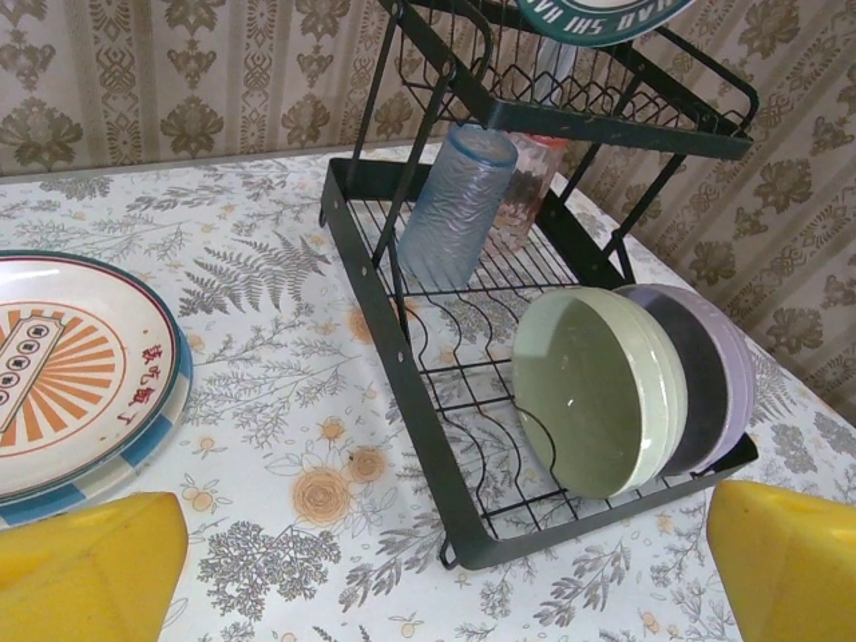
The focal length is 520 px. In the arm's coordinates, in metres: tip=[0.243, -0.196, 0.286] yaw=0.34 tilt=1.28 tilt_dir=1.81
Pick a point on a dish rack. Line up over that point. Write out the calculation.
Dish rack: at (450, 364)
Where the gripper would land: below the image
Error right in the image: about 0.096 m
Error up in the image: about 0.282 m
Image right, in the arm's axes = (cos(yaw), sin(yaw)) = (cos(0.34), sin(0.34)) = (0.943, 0.333)
Image up, in the arm's axes = (-sin(yaw), cos(yaw)) = (-0.333, 0.943)
Move = error right * image right + error up * image up = 0.096 * (0.943, 0.333) + 0.282 * (-0.333, 0.943) = (-0.003, 0.298) m
Goal = tip + move = (0.243, -0.196) + (-0.003, 0.298) = (0.240, 0.102) m
Distance to move = sqrt((-0.003)^2 + 0.298^2) = 0.298 m
Lined up before moving (within 0.02 m)? 0.298 >= 0.02, so no
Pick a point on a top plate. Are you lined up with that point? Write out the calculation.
Top plate: at (87, 335)
Where the gripper would land: below the image
Error right in the image: about -0.189 m
Error up in the image: about 0.221 m
Image right, in the arm's axes = (cos(yaw), sin(yaw)) = (cos(0.34), sin(0.34)) = (0.943, 0.333)
Image up, in the arm's axes = (-sin(yaw), cos(yaw)) = (-0.333, 0.943)
Move = error right * image right + error up * image up = -0.189 * (0.943, 0.333) + 0.221 * (-0.333, 0.943) = (-0.252, 0.145) m
Goal = tip + move = (0.243, -0.196) + (-0.252, 0.145) = (-0.009, -0.051) m
Distance to move = sqrt((-0.252)^2 + 0.145^2) = 0.291 m
Lined up (within 0.02 m)? 0.291 >= 0.02, so no
